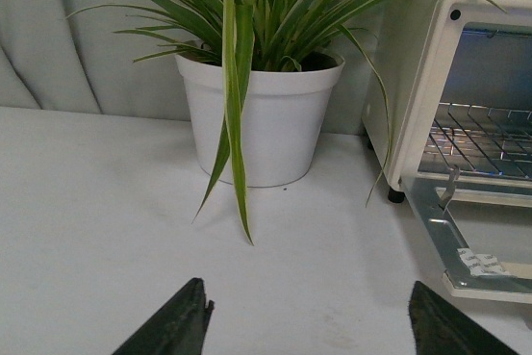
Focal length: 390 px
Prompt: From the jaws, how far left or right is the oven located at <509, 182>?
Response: 22.4 cm to the right

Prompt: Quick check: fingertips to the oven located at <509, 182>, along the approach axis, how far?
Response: about 25.6 cm

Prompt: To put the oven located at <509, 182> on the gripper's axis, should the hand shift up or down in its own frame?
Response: down

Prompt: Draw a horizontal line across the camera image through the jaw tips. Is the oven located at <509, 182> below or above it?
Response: above

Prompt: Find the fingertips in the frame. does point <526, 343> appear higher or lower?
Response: lower

